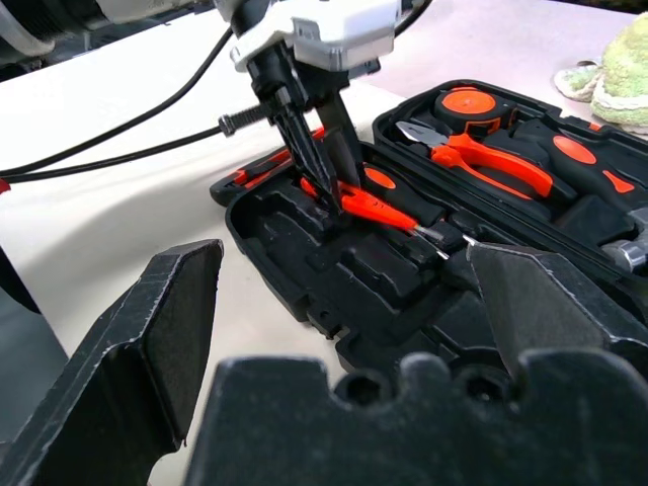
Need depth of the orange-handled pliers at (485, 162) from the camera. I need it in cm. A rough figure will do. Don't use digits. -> thirty-one centimetres
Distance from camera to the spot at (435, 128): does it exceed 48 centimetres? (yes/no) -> no
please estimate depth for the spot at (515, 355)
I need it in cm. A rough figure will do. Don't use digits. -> eight centimetres
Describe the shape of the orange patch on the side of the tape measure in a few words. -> A rounded oval
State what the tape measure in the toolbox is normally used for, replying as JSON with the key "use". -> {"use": "measuring lengths"}
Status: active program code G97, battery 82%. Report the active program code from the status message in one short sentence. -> The active program code is G97.
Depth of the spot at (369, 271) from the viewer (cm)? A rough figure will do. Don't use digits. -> twenty-five centimetres
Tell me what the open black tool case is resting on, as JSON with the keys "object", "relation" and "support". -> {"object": "open black tool case", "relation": "on", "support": "white tabletop"}
